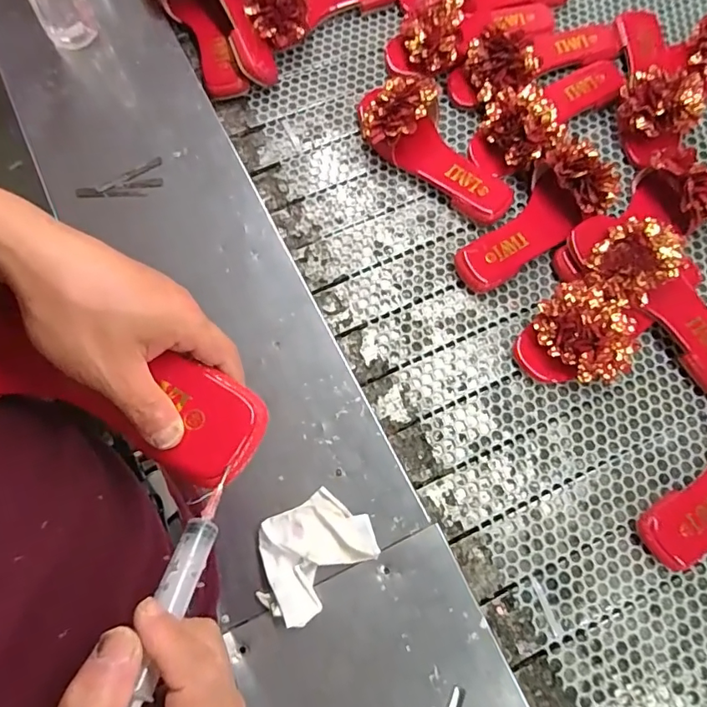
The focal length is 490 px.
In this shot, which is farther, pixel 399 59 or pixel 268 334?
pixel 399 59

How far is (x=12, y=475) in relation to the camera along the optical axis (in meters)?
0.244

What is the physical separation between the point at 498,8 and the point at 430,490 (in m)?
0.707

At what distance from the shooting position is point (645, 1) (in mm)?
771

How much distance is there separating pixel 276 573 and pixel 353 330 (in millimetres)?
284

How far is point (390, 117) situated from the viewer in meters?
0.619

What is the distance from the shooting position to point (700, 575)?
520 mm

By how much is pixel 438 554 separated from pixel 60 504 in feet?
1.173

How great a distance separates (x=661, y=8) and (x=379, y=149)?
526 millimetres

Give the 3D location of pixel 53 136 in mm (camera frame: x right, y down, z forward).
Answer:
(-406, -294, 662)

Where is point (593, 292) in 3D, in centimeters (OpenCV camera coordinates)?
(26.7, -6.7, 54.4)

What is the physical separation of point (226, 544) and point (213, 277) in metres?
0.300

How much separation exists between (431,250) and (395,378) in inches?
7.04

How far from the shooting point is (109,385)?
0.259 meters

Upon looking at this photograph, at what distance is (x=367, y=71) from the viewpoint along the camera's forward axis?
28.21 inches

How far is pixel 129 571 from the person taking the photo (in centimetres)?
27.3

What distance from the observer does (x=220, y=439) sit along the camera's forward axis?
289mm

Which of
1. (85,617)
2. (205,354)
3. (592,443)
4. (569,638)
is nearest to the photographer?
(85,617)

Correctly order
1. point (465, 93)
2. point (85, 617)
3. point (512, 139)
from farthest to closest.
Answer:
1. point (465, 93)
2. point (512, 139)
3. point (85, 617)

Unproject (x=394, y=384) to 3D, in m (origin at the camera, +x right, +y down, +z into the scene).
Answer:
(0.049, 0.037, 0.580)

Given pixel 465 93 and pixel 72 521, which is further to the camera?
pixel 465 93

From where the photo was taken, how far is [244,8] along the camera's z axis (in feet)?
2.278

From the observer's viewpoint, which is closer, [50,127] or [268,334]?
[268,334]
